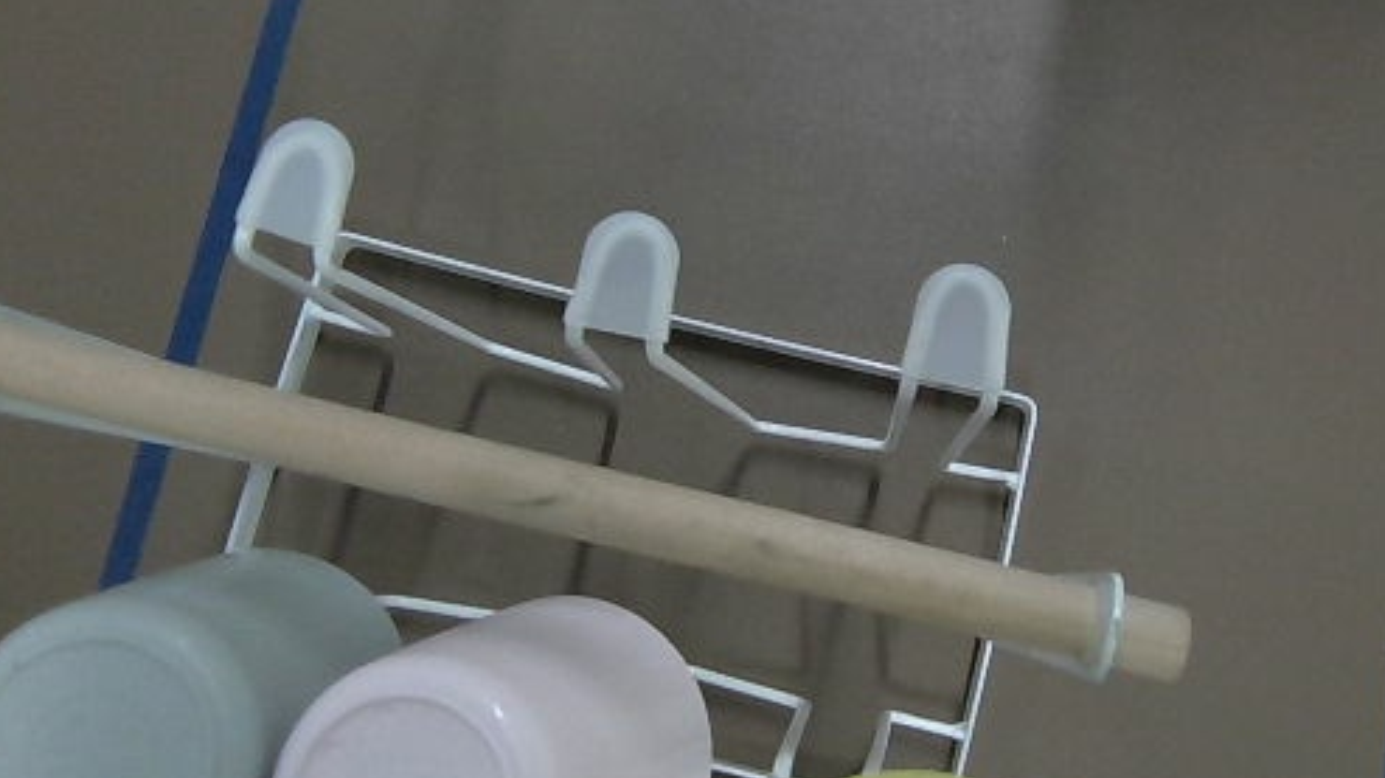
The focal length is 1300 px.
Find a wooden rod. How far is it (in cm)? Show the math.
Position in the image: (23, 358)
Edge pixels: (520, 523), (538, 452)
Apparent size = √((538 − 520)² + (523 − 452)²) = 73 px
Actual size ≈ 1.3 cm
Distance = focal length × actual size ÷ apparent size = 1300 × 1.3 ÷ 73 = 23.2 cm
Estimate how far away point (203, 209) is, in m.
0.416
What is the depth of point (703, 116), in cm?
43.0
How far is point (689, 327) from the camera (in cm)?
41.2
